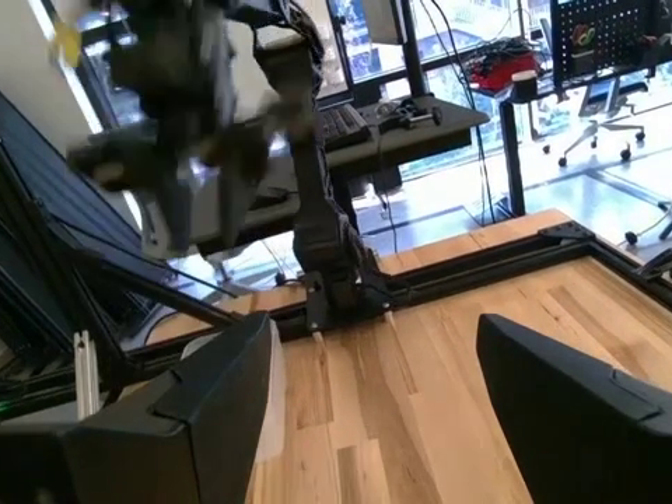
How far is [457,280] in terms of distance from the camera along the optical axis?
26.65 inches

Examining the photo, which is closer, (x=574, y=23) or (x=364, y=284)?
(x=364, y=284)

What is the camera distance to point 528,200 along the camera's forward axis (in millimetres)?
2902

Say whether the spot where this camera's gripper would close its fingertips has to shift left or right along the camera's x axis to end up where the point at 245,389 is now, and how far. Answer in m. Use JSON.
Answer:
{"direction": "left", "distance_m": 0.028}

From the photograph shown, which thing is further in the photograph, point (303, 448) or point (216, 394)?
point (303, 448)

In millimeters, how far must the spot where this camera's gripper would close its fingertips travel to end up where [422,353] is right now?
483

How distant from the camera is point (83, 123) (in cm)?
309.0

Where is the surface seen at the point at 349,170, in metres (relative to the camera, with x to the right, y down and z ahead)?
(0.031, -0.187, 1.033)

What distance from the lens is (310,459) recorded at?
0.469m

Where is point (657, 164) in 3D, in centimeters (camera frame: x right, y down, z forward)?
(206.1, -56.2, 283.9)

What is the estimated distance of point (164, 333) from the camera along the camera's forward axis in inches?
30.41

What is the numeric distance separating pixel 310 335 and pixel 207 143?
404 mm

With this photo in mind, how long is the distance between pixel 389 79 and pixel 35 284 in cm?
262.8

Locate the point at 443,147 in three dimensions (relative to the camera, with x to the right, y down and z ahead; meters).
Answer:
(0.241, -0.234, 1.010)

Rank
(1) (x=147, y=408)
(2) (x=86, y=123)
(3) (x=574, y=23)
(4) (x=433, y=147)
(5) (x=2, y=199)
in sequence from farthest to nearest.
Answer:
(2) (x=86, y=123) → (3) (x=574, y=23) → (4) (x=433, y=147) → (5) (x=2, y=199) → (1) (x=147, y=408)

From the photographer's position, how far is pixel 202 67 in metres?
0.305

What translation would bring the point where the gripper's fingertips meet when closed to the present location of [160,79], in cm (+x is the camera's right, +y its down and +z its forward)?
(-12.7, -13.1, 18.5)

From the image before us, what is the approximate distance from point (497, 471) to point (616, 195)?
108.53 inches

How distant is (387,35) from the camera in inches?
42.80

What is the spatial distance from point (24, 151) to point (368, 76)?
226.6 cm

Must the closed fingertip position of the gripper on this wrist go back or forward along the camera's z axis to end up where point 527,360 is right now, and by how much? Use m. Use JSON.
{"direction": "back", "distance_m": 0.026}

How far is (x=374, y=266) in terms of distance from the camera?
2.371 feet

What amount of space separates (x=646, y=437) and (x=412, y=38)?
3.883ft

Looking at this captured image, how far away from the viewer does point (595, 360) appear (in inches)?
3.11

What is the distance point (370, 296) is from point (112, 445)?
0.631 meters

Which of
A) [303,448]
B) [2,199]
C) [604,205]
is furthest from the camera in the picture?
[604,205]

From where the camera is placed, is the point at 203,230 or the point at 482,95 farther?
the point at 482,95
